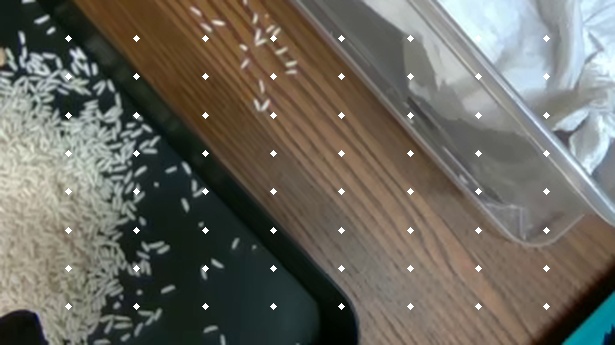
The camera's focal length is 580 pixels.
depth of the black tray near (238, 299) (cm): 28.8
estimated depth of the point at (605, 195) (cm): 20.8
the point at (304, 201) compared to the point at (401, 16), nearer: point at (401, 16)
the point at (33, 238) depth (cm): 27.6
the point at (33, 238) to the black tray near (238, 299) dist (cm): 10.0
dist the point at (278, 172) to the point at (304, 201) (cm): 2.0
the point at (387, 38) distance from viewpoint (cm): 28.5
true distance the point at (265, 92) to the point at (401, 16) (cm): 8.4
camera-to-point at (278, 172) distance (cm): 29.7
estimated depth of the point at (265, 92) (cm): 30.0
